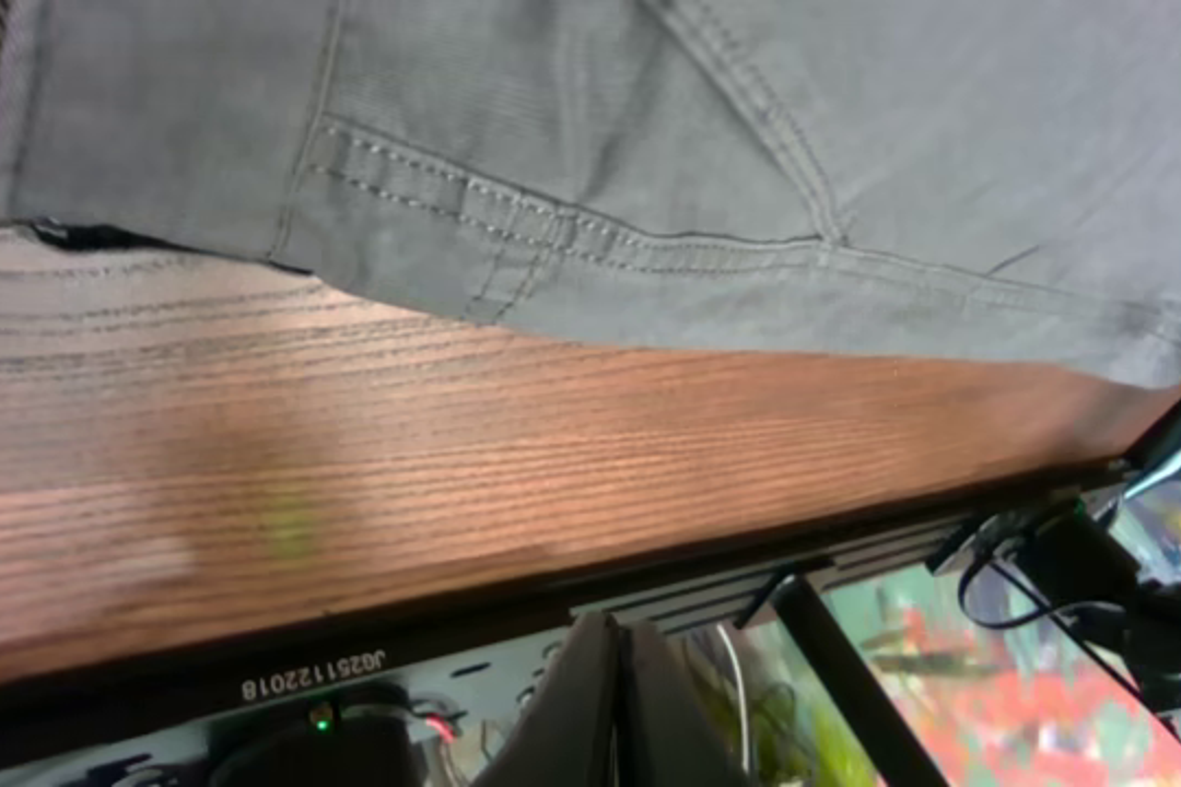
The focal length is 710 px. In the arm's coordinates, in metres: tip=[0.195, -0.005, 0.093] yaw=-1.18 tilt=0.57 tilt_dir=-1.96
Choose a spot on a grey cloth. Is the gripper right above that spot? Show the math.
Grey cloth: at (985, 178)
Going straight down, the gripper lands at: (419, 216)
Offset right in the picture ≈ 0.185 m
Offset up in the picture ≈ -0.035 m (measured parallel to the ground, though from here the point appears above the landing spot)
Picture right, in the arm's axes = (cos(yaw), sin(yaw)) = (cos(-1.18), sin(-1.18)) = (0.381, -0.925)
Picture up, in the arm's axes = (-sin(yaw), cos(yaw)) = (0.925, 0.381)
Move = offset right · picture right + offset up · picture up = 0.185 · (0.381, -0.925) + (-0.035) · (0.925, 0.381) = (0.038, -0.184) m
Goal = tip + move = (0.195, -0.005) + (0.038, -0.184) = (0.233, -0.189) m
Length of the move = √(0.038² + (-0.184)²) = 0.188 m
Lined up (within 0.02 m)? 0.188 ≥ 0.02, so no
